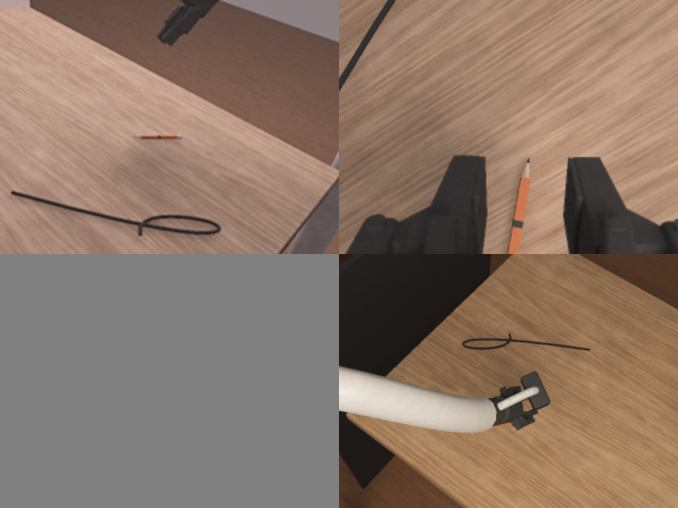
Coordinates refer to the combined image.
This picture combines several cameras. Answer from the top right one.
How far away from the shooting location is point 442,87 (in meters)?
0.386

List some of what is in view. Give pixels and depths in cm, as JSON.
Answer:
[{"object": "pencil", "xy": [516, 228], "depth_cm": 31.3}]

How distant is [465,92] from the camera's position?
37.7 centimetres

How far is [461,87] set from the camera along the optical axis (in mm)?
380

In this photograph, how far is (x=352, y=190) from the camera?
381mm

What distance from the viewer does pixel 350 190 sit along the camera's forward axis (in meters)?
0.381

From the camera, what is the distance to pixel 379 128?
15.50 inches

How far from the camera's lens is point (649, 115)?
319mm

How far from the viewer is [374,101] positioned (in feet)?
1.331

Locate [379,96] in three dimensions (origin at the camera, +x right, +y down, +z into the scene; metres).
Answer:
(-0.132, -0.030, 0.406)
